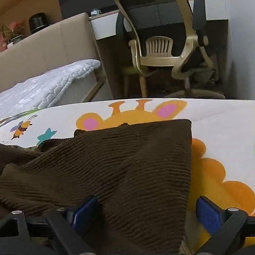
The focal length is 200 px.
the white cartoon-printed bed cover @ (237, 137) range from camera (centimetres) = 20
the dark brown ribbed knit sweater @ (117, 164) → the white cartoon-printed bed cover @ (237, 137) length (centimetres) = 14
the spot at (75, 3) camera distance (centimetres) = 144
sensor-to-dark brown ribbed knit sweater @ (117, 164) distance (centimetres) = 16
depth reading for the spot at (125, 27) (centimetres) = 119
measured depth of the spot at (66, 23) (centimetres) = 120
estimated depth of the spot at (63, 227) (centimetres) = 7
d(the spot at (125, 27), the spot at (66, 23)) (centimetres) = 41
